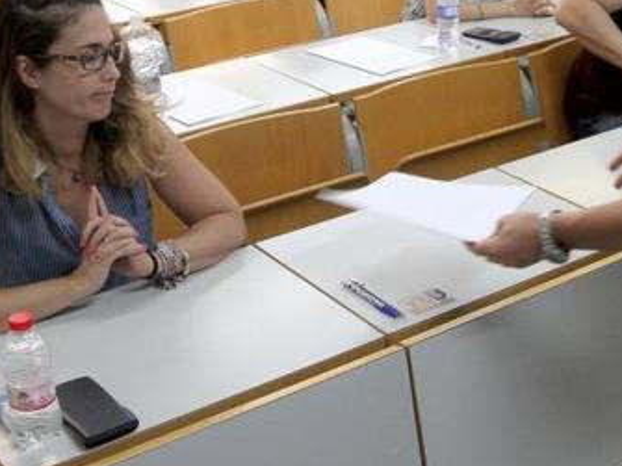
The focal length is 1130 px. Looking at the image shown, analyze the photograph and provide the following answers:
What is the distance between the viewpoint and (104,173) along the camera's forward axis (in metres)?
2.04

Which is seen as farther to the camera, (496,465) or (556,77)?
(556,77)

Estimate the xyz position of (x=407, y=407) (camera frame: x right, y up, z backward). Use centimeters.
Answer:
(15, -26, -171)

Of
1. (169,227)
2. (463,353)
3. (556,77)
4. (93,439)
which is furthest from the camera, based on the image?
(556,77)

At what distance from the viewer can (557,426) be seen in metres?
1.89

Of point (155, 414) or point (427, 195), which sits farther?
point (427, 195)

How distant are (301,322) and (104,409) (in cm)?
37

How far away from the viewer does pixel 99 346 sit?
1763 millimetres

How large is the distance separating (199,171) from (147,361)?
1.76 ft

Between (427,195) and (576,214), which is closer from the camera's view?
(576,214)

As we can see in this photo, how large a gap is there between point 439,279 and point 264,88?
118 cm

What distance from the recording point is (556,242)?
163 cm

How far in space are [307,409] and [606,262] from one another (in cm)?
62

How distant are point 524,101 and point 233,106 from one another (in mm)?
829

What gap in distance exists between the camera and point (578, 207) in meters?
2.18

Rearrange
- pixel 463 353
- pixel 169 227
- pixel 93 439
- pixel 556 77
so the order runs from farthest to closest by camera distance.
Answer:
pixel 556 77 > pixel 169 227 > pixel 463 353 > pixel 93 439

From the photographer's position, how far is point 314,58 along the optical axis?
3.16m

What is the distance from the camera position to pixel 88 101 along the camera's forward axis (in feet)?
6.38

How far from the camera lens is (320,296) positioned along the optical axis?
1868 mm

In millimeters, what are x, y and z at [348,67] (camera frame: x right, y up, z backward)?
(102, 450, -3053)

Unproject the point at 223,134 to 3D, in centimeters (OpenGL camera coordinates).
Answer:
(-19, 22, -250)

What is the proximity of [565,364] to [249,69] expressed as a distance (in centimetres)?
151

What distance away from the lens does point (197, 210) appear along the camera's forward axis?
212 centimetres
